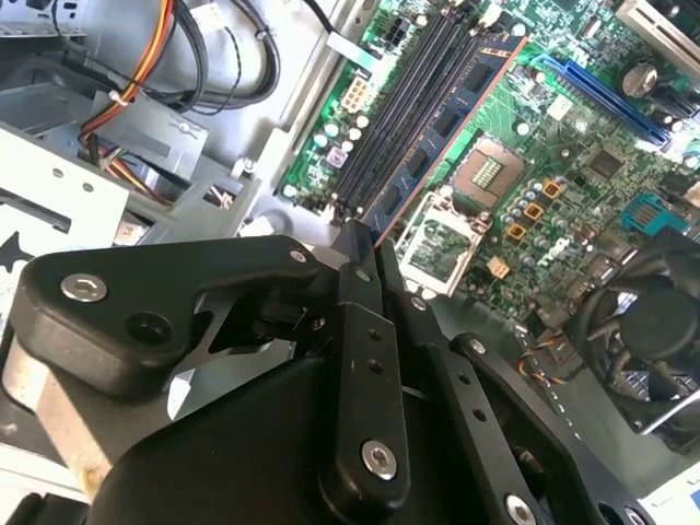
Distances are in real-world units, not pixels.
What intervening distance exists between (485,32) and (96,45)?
0.236 metres

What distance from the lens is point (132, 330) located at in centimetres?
6.8

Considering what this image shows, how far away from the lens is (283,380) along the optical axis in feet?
0.258

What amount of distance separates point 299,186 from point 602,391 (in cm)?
24.2

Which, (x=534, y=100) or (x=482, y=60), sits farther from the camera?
(x=534, y=100)

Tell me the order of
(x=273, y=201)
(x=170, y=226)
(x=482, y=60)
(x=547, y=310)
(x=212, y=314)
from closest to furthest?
(x=212, y=314) → (x=482, y=60) → (x=170, y=226) → (x=273, y=201) → (x=547, y=310)

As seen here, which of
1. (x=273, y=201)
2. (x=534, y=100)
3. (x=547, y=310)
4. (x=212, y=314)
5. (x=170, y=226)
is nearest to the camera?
(x=212, y=314)

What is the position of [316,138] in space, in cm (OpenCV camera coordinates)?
(-2.1, -7.9, 27.6)

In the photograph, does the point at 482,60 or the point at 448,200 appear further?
the point at 448,200

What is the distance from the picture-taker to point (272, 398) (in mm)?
74

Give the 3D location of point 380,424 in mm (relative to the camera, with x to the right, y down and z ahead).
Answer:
(5, 26, 68)

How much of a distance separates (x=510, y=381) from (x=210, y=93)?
24.7 centimetres

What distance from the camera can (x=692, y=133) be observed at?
0.285 metres

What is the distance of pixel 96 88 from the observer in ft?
0.759

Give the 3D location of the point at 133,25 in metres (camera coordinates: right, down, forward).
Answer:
(-0.131, -0.144, 0.260)

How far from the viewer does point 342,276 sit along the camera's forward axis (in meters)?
0.114

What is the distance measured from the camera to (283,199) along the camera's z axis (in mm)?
313

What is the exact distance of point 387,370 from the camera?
0.270 ft

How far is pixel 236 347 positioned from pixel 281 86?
0.736 feet

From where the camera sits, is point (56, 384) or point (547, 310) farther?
point (547, 310)

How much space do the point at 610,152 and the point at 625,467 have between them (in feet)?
0.648

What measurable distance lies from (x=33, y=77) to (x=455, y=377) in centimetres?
25.0

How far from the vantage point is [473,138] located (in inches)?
11.22
